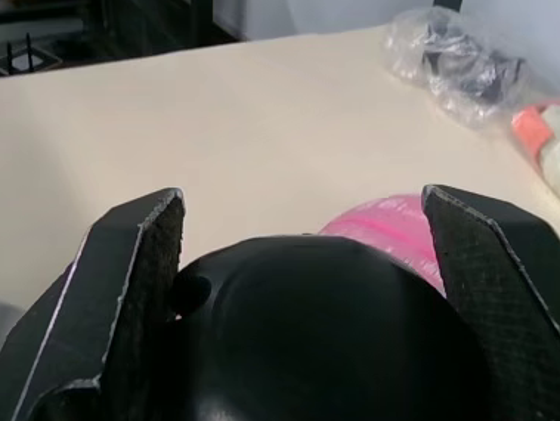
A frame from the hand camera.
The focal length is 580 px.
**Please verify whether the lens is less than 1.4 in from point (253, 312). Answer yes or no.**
no

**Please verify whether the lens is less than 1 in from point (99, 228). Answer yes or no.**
no

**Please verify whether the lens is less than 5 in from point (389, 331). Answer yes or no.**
yes

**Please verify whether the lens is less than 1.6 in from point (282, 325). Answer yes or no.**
no

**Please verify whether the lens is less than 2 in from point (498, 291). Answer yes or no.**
no

